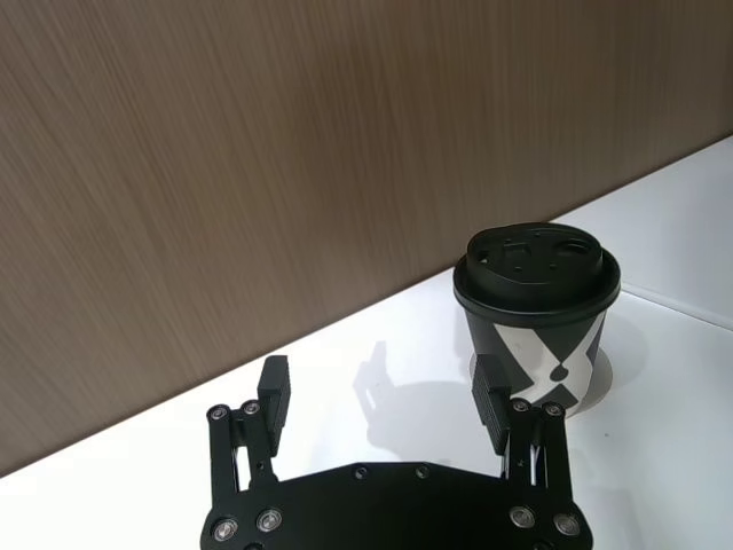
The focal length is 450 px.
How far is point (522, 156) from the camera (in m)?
0.454
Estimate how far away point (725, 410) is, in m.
0.252
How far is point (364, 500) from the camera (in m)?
0.111
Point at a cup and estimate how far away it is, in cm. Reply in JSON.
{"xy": [535, 285], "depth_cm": 21.5}
